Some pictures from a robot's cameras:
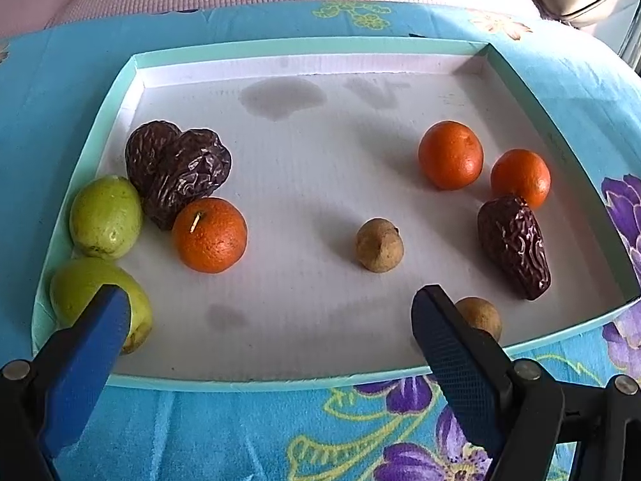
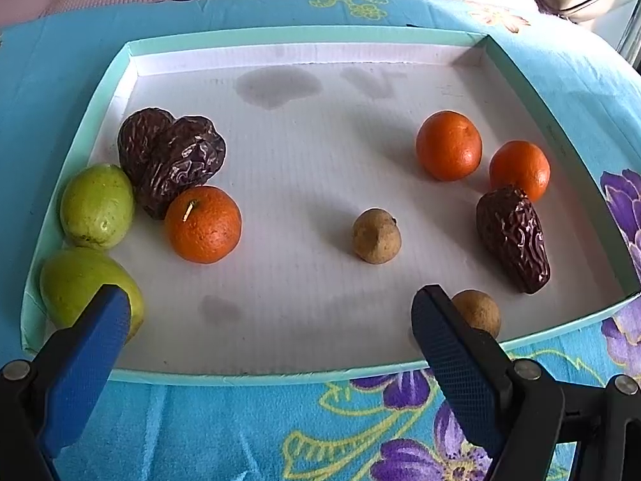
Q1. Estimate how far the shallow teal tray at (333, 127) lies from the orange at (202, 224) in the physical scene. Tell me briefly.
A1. 12 centimetres or so.

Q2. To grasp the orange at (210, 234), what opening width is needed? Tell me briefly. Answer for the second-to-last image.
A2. 4 centimetres

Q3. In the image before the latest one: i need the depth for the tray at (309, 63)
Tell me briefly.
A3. Roughly 29 centimetres.

